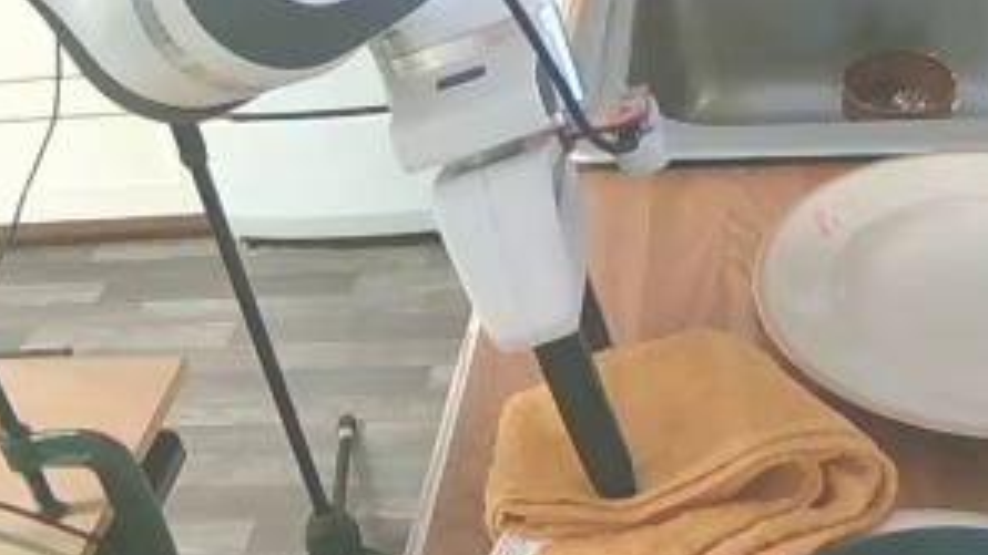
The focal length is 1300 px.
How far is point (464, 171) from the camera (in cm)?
52.5
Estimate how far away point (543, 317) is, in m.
0.517
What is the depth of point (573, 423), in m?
0.574
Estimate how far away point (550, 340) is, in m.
0.556
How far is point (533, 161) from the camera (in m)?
0.518
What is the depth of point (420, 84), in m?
0.559
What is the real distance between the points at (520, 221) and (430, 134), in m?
0.050
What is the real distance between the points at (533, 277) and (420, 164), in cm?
6.4
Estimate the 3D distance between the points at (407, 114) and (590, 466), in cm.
17.9
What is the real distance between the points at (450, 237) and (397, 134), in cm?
4.8
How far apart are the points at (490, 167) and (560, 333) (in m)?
0.083
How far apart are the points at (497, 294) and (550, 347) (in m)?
0.054
